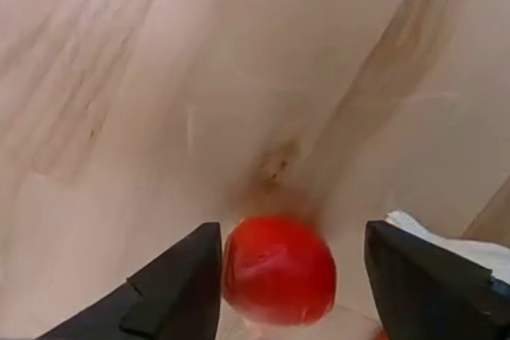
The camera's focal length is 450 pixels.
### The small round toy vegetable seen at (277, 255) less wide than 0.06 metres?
Yes.

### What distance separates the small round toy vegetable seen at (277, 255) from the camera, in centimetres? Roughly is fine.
Looks like 10 centimetres.

